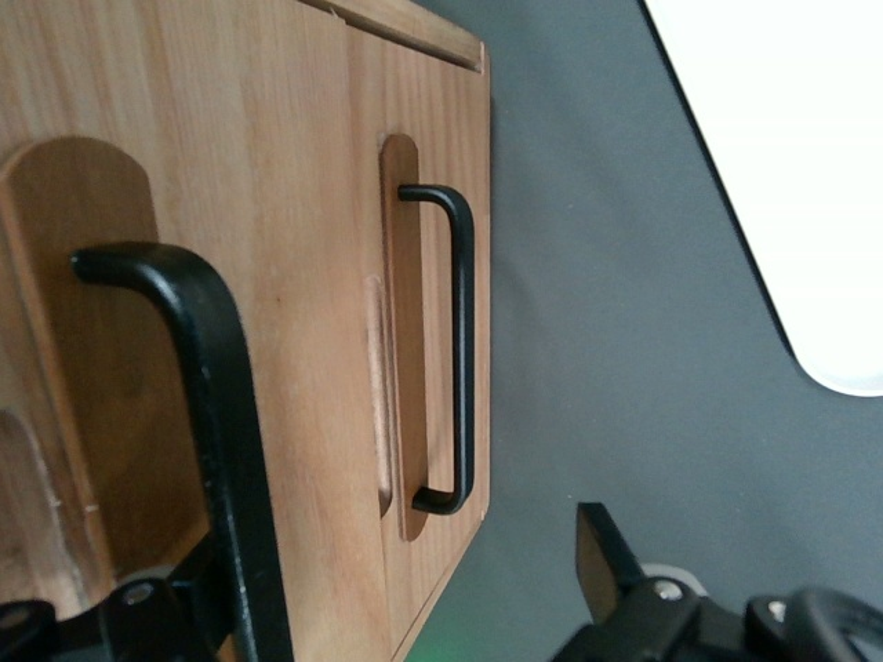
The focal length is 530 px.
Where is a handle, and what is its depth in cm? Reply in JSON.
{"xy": [195, 302], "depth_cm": 10.8}
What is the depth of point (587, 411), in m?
0.377
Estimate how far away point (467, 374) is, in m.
0.250
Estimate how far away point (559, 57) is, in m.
0.316
